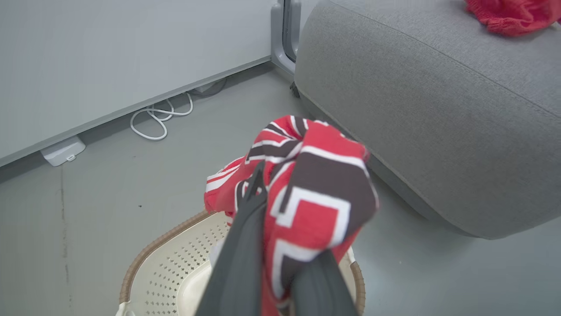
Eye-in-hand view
**Question:** The spot at x=253, y=96 is how far from the camera, in meters?
**Answer:** 0.739 m.

**Question:** Say whether the spot at x=196, y=205 is located less than 0.3 m from the camera that shot this. Return a boolean.
**Answer:** False

**Question:** Would you say the spot at x=180, y=282 or the spot at x=507, y=175 is farther from the camera?
**Answer:** The spot at x=180, y=282.

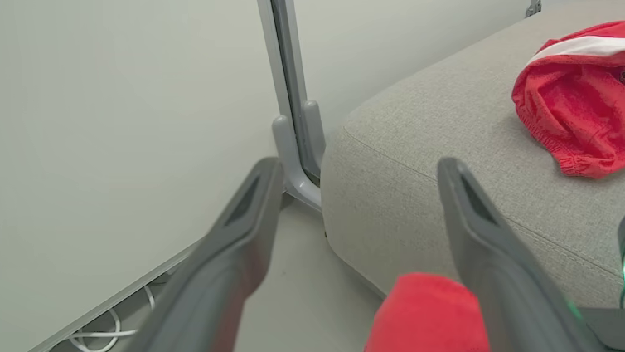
**Question:** The spot at x=149, y=226 is how far from the camera, in meters?
**Answer:** 0.727 m.

**Question:** Say whether the spot at x=69, y=279 is located less than 0.3 m from the camera that shot this. Return a boolean.
**Answer:** False

**Question:** Would you say the spot at x=496, y=246 or the spot at x=51, y=31 is farther from the camera?
**Answer:** The spot at x=51, y=31.

